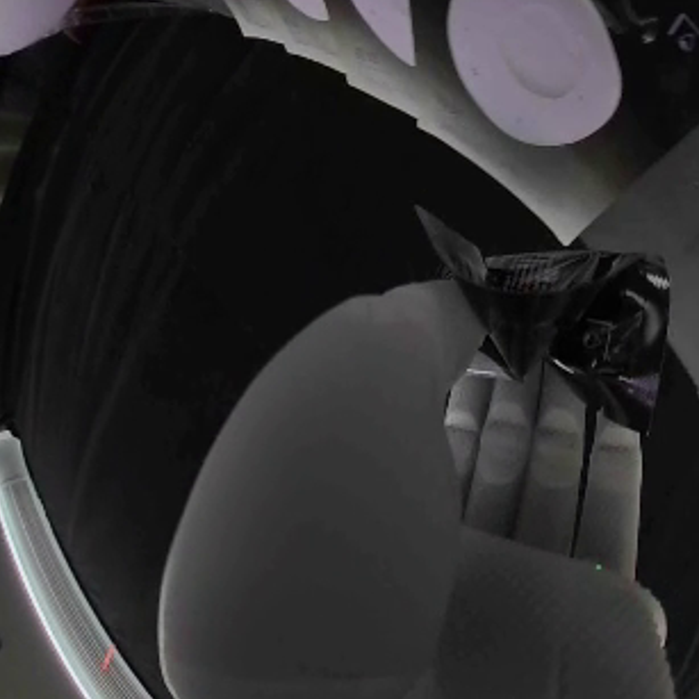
1. What depth does the camera see the spot at pixel 319,146 at? (in centimeters) Just the number.
59.4
2. depth from camera for the spot at pixel 199,194
(in centimeters) Just the number.
68.5
3. What's the distance to the spot at pixel 130,322 from the camera position? (in centimeters) Just the number.
76.1
4. camera to the spot at pixel 174,101 distance pls
(in centimeters) Just the number.
72.4
